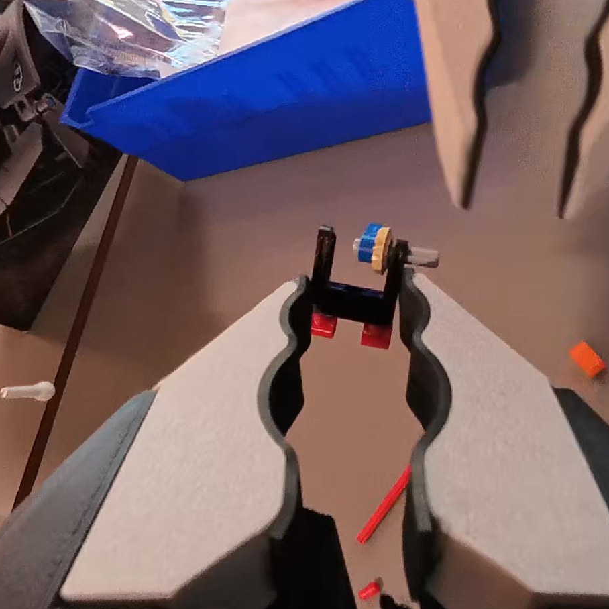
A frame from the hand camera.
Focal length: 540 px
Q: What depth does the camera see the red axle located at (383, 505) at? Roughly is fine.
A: 26 cm
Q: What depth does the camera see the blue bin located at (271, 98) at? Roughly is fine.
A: 35 cm
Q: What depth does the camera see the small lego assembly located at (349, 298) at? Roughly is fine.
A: 15 cm
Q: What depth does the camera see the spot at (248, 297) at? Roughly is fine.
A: 39 cm
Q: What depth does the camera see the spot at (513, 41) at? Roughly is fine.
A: 33 cm
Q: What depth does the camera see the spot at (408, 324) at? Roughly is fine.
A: 13 cm
